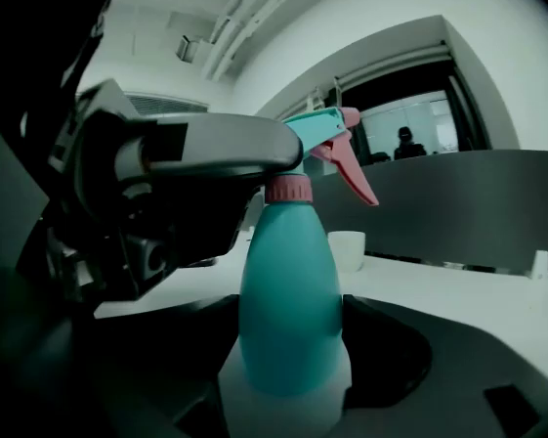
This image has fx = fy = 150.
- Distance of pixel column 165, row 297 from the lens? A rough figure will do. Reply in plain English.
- The camera is 20 centimetres from pixel column 165, row 297.
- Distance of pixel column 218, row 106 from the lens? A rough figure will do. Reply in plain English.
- The camera is 162 centimetres from pixel column 218, row 106.
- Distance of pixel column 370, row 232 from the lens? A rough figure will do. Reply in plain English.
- The camera is 34 centimetres from pixel column 370, row 232.
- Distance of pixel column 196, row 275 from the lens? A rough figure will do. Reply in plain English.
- The camera is 30 centimetres from pixel column 196, row 275.
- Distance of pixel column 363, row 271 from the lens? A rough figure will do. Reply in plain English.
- The camera is 27 centimetres from pixel column 363, row 271.
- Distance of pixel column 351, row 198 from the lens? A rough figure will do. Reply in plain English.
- The camera is 38 centimetres from pixel column 351, row 198.
